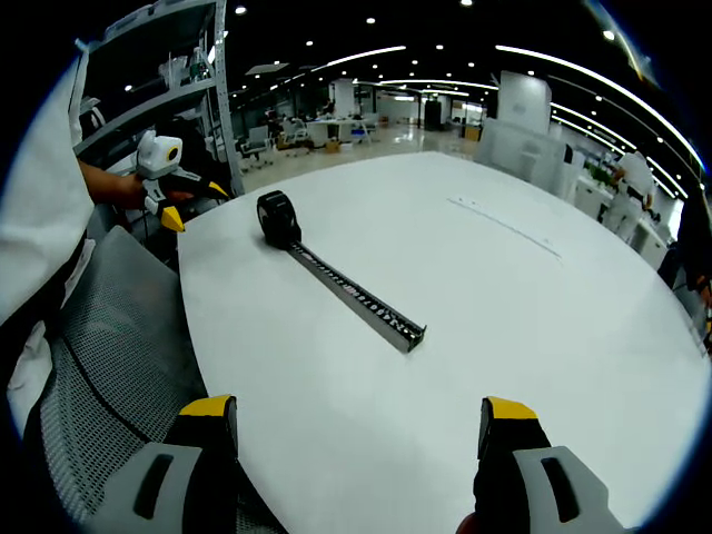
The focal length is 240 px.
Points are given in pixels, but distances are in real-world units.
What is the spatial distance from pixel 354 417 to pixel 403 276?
184 millimetres

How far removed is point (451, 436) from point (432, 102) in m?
6.76

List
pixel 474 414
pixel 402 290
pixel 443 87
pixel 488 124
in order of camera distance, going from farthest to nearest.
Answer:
pixel 443 87 → pixel 488 124 → pixel 402 290 → pixel 474 414

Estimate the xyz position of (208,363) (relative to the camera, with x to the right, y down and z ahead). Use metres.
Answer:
(-0.168, 0.090, 0.213)

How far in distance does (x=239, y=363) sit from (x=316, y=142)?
5040mm

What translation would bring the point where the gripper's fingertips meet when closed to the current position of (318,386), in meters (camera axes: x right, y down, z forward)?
(-0.040, 0.030, 0.065)

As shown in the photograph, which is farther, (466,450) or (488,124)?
(488,124)

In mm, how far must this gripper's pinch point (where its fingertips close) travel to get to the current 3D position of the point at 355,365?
82

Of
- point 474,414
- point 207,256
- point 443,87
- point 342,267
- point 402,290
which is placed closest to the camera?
point 474,414

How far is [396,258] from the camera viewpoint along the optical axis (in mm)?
328

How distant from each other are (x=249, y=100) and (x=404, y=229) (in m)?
6.21

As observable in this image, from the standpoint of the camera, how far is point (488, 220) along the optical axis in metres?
0.41

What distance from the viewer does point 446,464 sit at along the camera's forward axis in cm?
13.3

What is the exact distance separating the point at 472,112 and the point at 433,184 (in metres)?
5.93

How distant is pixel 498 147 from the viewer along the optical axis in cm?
85.4

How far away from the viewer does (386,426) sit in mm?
163

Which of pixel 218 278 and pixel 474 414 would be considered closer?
pixel 474 414

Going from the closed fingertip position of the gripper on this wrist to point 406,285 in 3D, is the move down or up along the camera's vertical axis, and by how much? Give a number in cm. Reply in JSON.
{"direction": "up", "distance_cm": 5.8}

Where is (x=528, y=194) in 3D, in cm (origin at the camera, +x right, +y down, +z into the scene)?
(52.1, -27.1, 54.9)

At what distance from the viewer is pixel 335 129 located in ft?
13.44

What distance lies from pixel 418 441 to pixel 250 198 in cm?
68.2

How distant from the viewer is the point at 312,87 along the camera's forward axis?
440.0cm

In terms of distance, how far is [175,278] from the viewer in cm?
33.5

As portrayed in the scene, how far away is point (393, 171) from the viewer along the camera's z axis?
66.5 cm

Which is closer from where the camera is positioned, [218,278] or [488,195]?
[218,278]

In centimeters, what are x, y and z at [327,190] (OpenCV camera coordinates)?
(-8.0, -23.3, 56.3)

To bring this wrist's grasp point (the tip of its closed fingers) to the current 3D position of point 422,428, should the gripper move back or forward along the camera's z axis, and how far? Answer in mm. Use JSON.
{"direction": "forward", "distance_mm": 33}
